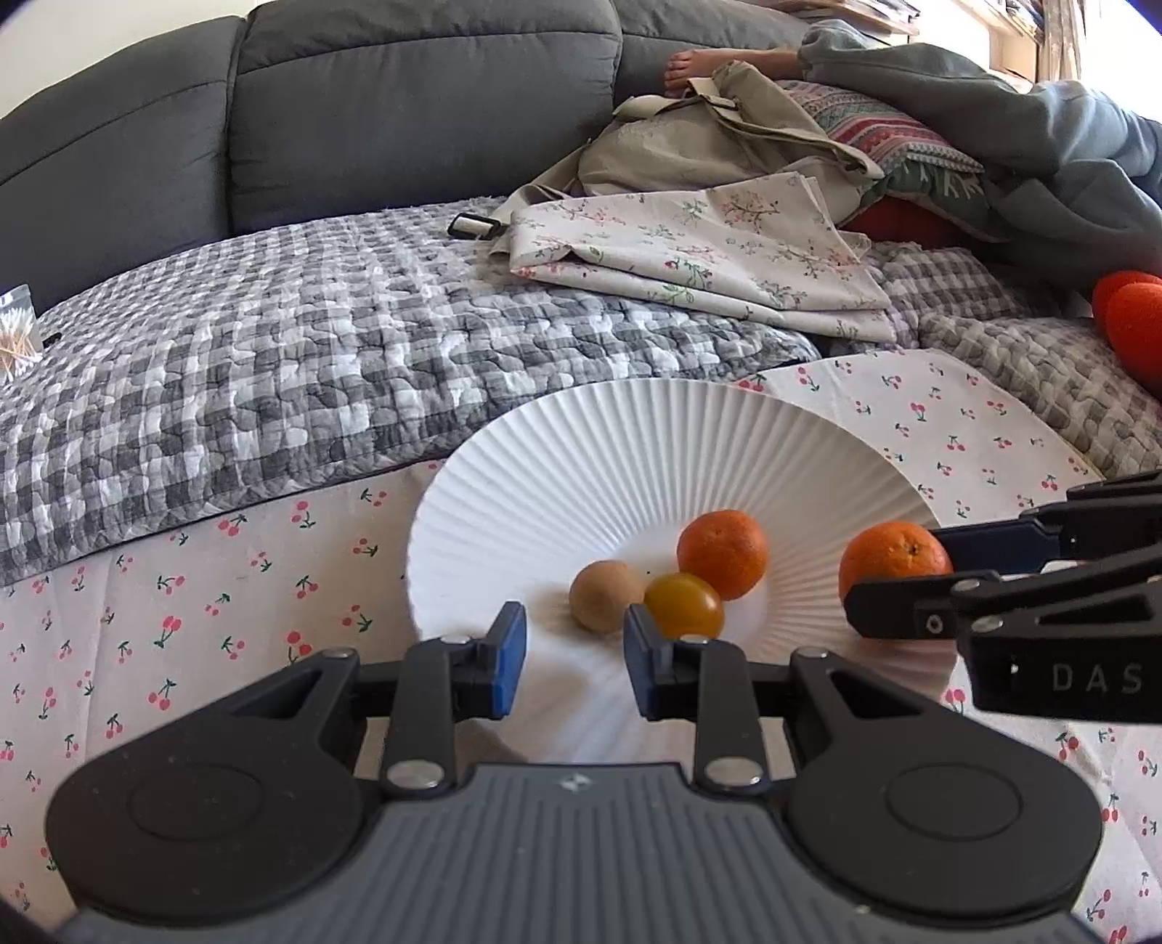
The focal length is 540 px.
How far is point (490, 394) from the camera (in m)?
0.287
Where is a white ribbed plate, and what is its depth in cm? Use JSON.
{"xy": [581, 465], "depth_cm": 24.6}
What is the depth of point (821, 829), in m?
0.048
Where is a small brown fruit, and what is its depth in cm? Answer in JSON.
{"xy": [604, 595], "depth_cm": 18.5}
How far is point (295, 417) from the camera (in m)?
0.259
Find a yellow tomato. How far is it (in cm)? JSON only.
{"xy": [683, 604], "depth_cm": 18.3}
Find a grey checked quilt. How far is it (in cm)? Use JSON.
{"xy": [290, 348], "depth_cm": 27.4}
